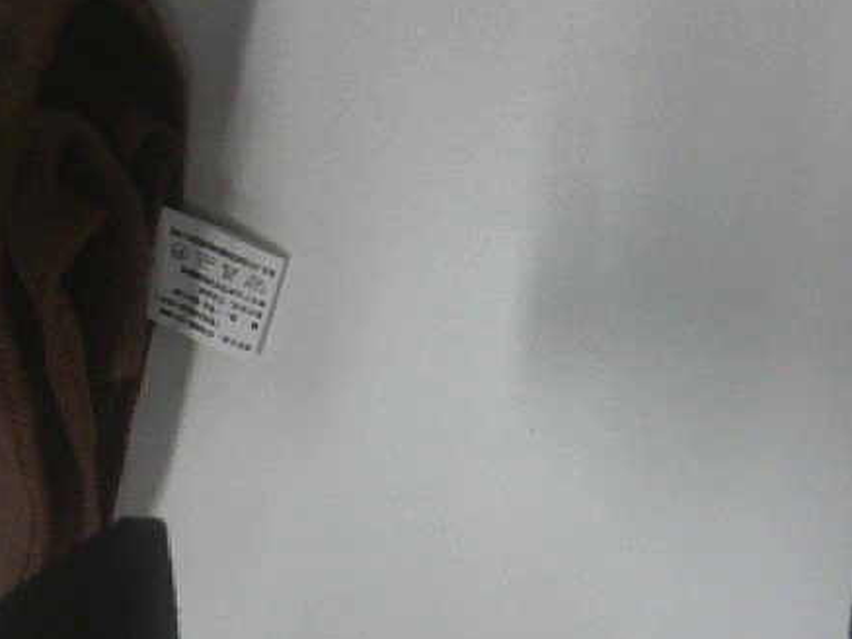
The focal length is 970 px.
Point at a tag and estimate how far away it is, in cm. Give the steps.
Position in the image: (213, 283)
Endpoints: (154, 263), (274, 309)
Apparent size = sqrt((274 - 154)**2 + (309 - 263)**2) = 129 px
Real size ~ 2.9 cm
Distance = focal length * real size / apparent size = 970 * 2.9 / 129 = 21.8 cm
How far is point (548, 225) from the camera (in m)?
0.190
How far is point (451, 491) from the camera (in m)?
0.213
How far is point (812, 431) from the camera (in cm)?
18.5
